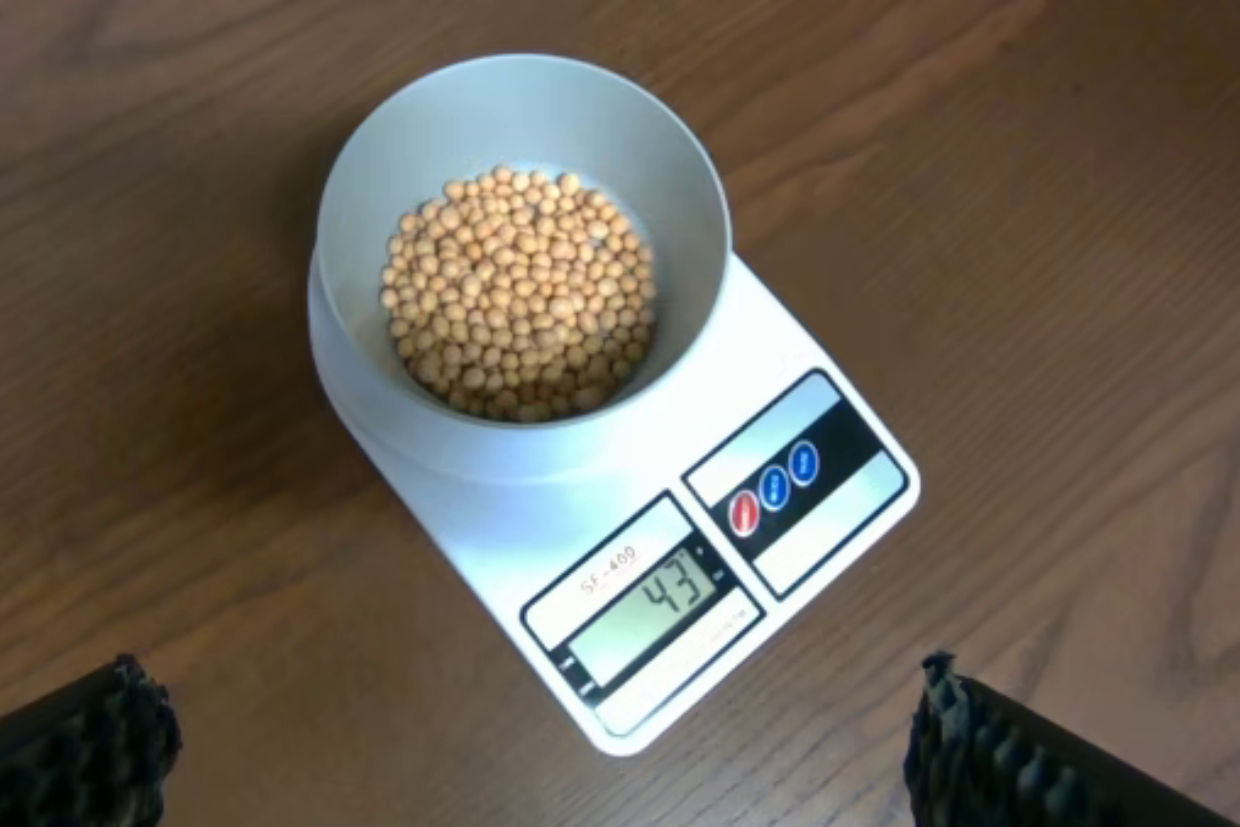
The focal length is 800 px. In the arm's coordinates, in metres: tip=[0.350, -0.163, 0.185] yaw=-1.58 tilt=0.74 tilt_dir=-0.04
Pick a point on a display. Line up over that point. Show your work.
Display: pixel (674, 586)
Going straight down, the gripper lands at: (527, 686)
Gap right in the image ≈ 0.050 m
Gap up in the image ≈ 0.033 m
Image right, in the arm's axes = (cos(yaw), sin(yaw)) = (cos(-1.58), sin(-1.58)) = (-0.009, -1.000)
Image up, in the arm's axes = (-sin(yaw), cos(yaw)) = (1.000, -0.009)
Move = gap right · image right + gap up · image up = 0.050 · (-0.009, -1.000) + 0.033 · (1.000, -0.009) = (0.033, -0.050) m
Goal = tip + move = (0.350, -0.163) + (0.033, -0.050) = (0.383, -0.213) m
Length of the move = √(0.033² + (-0.050)²) = 0.060 m
Lined up already (within 0.02 m)? 0.060 ≥ 0.02, so no
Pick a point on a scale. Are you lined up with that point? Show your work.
Scale: pixel (648, 528)
Going straight down, the gripper lands at: (527, 686)
Gap right in the image ≈ 0.040 m
Gap up in the image ≈ 0.052 m
Image right, in the arm's axes = (cos(yaw), sin(yaw)) = (cos(-1.58), sin(-1.58)) = (-0.009, -1.000)
Image up, in the arm's axes = (-sin(yaw), cos(yaw)) = (1.000, -0.009)
Move = gap right · image right + gap up · image up = 0.040 · (-0.009, -1.000) + 0.052 · (1.000, -0.009) = (0.052, -0.040) m
Goal = tip + move = (0.350, -0.163) + (0.052, -0.040) = (0.402, -0.203) m
Length of the move = √(0.052² + (-0.040)²) = 0.066 m
Lined up (within 0.02 m)? 0.066 ≥ 0.02, so no
